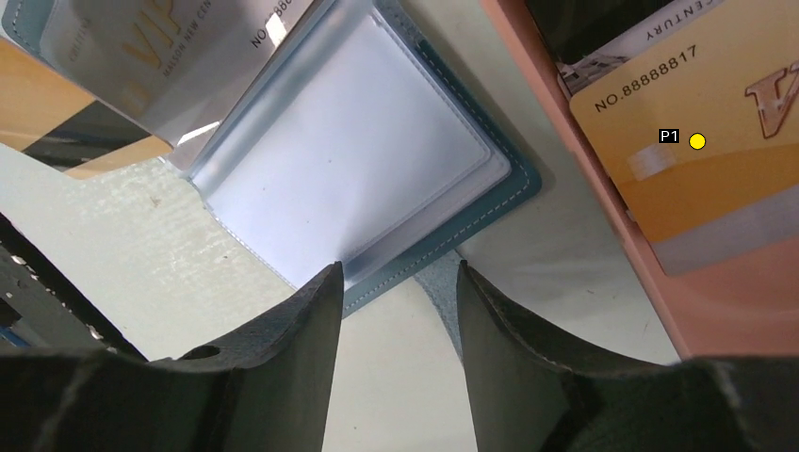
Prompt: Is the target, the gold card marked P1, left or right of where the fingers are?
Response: right

